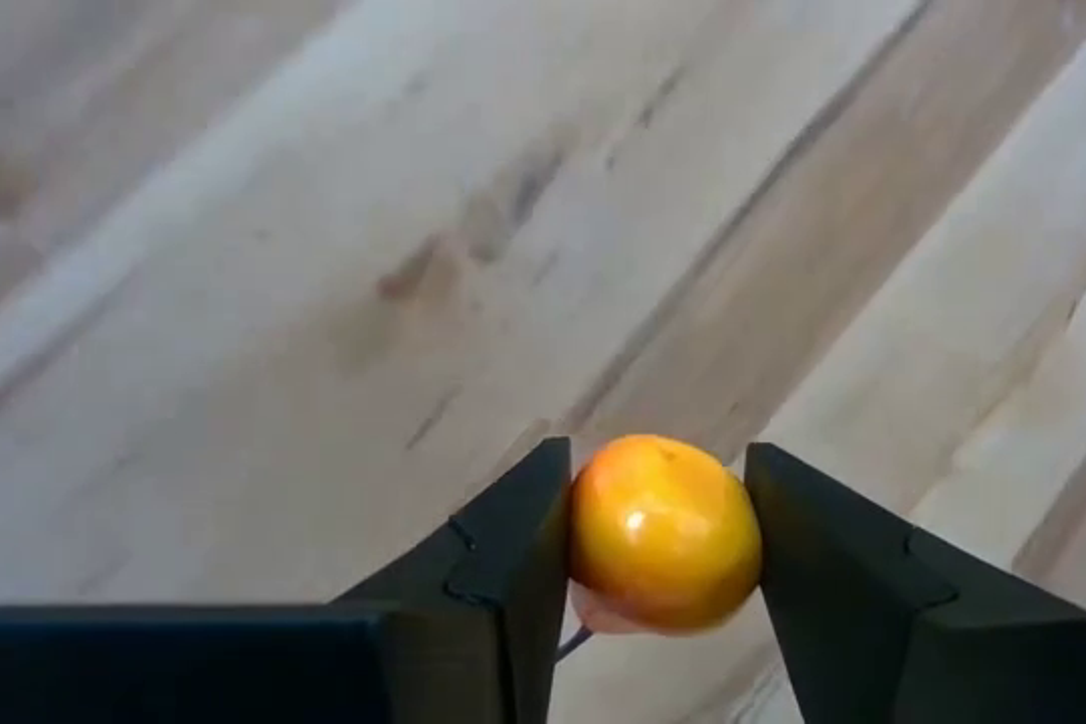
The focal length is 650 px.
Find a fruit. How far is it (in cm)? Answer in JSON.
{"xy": [664, 537], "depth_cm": 8.6}
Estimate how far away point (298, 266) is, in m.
0.132
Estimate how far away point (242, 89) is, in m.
0.129
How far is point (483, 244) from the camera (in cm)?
14.3
